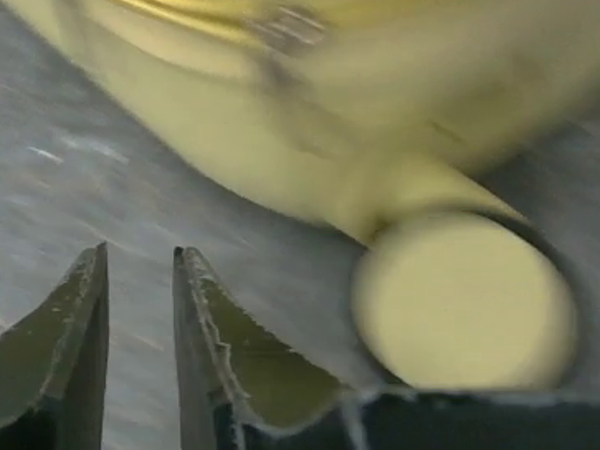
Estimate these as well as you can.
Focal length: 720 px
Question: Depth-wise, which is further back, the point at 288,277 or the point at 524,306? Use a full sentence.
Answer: Of the pair the point at 288,277 and the point at 524,306, the one farther out is the point at 288,277.

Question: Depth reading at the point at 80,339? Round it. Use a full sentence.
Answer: The point at 80,339 is at a depth of 9 cm.

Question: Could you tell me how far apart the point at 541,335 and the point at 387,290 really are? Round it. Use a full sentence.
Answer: The vector from the point at 541,335 to the point at 387,290 has a length of 4 cm.

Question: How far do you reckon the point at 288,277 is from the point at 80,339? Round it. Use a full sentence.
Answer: The point at 80,339 lies at a distance from the point at 288,277 of about 17 cm.

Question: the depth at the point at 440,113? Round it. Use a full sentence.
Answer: In camera coordinates, the point at 440,113 has a depth of 21 cm.

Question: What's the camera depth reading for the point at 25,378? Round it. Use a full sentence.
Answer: The point at 25,378 sits 8 cm from the camera.

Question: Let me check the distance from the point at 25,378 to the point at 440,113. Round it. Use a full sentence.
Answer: The point at 25,378 and the point at 440,113 are 16 cm apart.

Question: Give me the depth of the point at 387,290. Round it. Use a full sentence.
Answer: The depth of the point at 387,290 is 19 cm.

